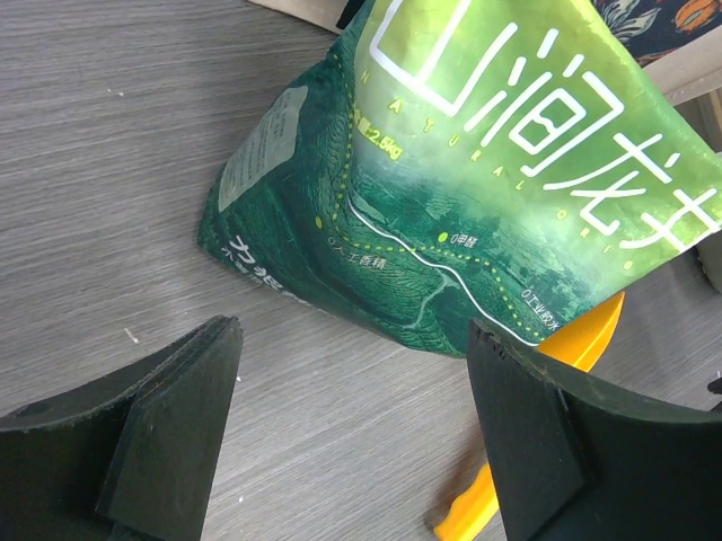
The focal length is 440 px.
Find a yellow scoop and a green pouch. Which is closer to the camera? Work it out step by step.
Yellow scoop: pixel (580, 343), depth ≈ 31.4 cm
Green pouch: pixel (477, 160), depth ≈ 16.1 cm
Comparison: 16.1 < 31.4
Answer: green pouch
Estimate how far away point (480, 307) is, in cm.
20.2
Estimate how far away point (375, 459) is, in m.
0.306
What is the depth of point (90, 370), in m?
0.246
